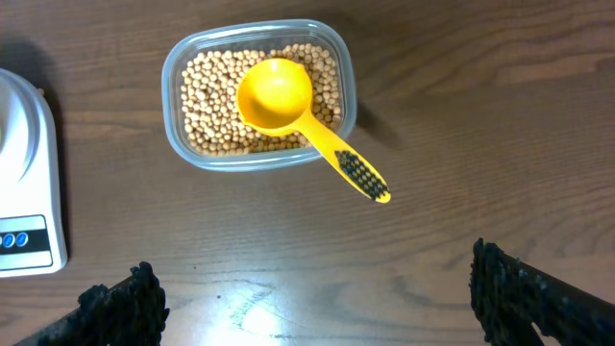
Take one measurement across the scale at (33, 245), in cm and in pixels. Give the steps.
Actual size ~ 19.4 cm
Edge pixels: (33, 87), (33, 274)
Size in the image = 274 - 87 = 187 px
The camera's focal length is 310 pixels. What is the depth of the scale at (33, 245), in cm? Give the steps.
Depth = focal length * actual size / size in the image = 310 * 19.4 / 187 = 32.2 cm
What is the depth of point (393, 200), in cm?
31.9
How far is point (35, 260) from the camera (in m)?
0.317
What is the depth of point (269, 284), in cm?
32.1
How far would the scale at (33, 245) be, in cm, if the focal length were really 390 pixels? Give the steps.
Depth = focal length * actual size / size in the image = 390 * 19.4 / 187 = 40.5 cm
